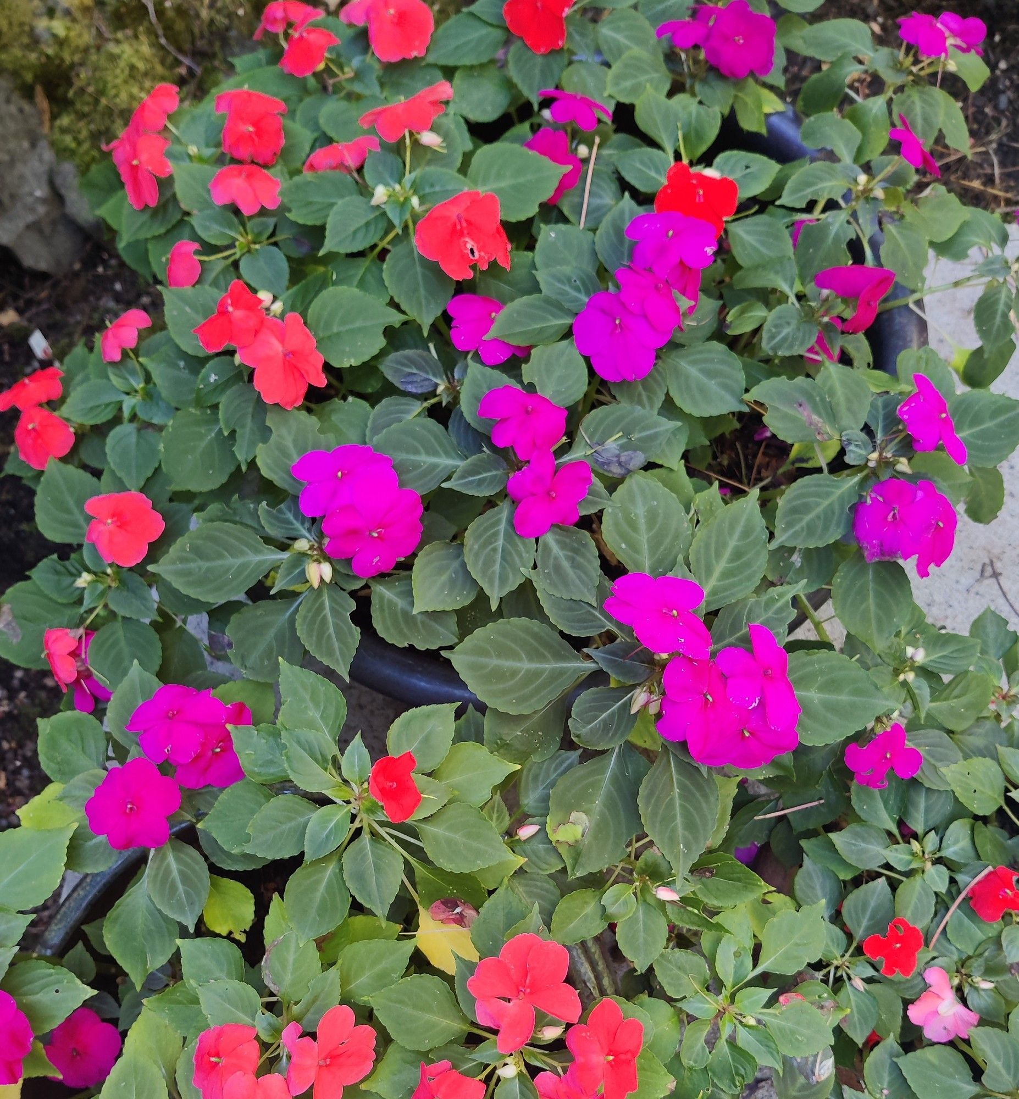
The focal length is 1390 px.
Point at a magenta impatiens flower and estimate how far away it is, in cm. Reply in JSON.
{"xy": [662, 613], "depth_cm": 59.8}
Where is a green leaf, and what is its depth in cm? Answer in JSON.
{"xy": [516, 665], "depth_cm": 65.2}
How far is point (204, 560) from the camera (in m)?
0.692
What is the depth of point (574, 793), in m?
0.648
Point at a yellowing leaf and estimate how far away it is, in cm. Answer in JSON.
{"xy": [443, 942], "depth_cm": 66.6}
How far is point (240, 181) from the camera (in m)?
0.747
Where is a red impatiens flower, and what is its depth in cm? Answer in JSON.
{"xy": [523, 989], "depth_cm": 58.1}
